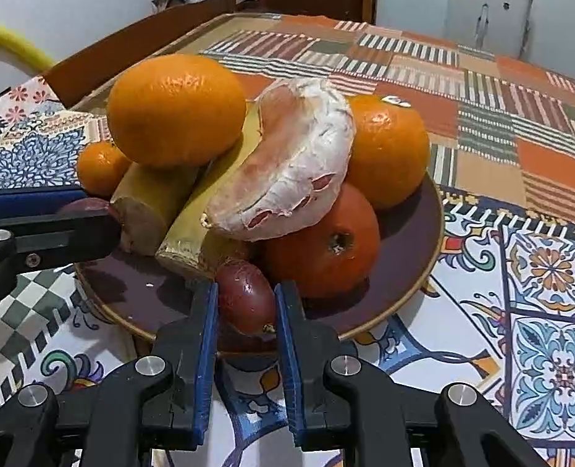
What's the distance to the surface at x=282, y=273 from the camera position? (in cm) Depth: 14.5 cm.
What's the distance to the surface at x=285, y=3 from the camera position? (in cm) Depth: 240.8 cm.
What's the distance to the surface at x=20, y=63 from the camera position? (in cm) Depth: 102.0 cm.
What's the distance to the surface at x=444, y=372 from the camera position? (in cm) Depth: 14.8 cm.
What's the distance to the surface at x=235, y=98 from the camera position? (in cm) Depth: 15.2 cm.
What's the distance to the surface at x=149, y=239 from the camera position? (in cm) Depth: 17.0 cm.
